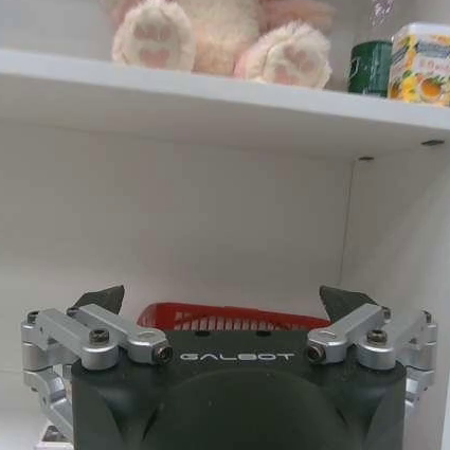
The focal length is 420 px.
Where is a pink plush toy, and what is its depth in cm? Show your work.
Location: (223, 5)
Edge pixels: (109, 14), (331, 14)
Apparent size = 331 - 109 = 222 px
Physical size ≈ 23.2 cm
Distance = focal length × physical size / apparent size = 420 × 23.2 / 222 = 43.9 cm
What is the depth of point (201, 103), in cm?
32.6
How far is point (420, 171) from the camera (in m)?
0.392
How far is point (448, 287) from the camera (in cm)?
33.2
